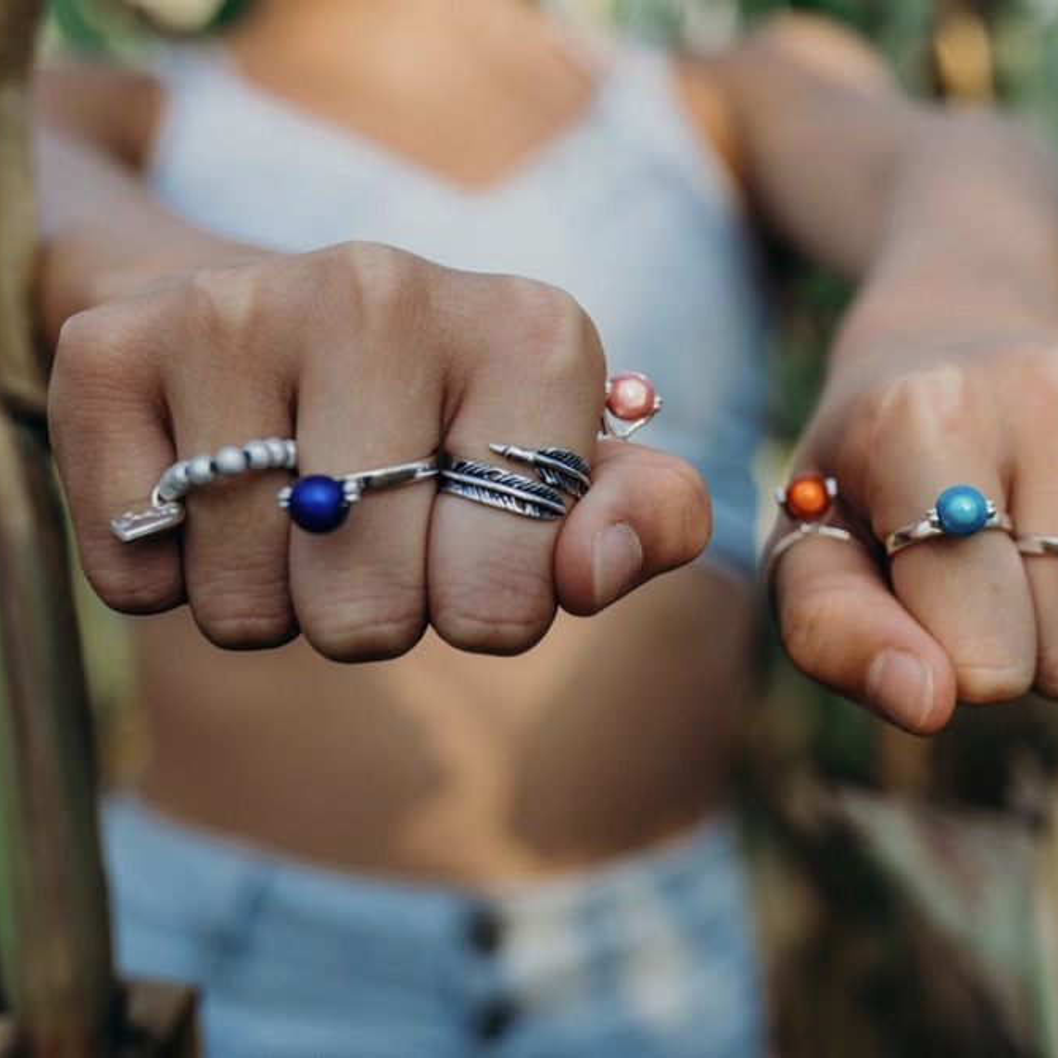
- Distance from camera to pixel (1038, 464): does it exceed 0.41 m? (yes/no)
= No.
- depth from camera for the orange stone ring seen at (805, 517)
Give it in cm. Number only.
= 26.8
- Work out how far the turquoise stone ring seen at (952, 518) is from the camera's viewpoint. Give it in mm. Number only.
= 241
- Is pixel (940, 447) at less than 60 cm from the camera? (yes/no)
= Yes.
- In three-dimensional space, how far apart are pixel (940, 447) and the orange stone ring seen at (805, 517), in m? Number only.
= 0.030
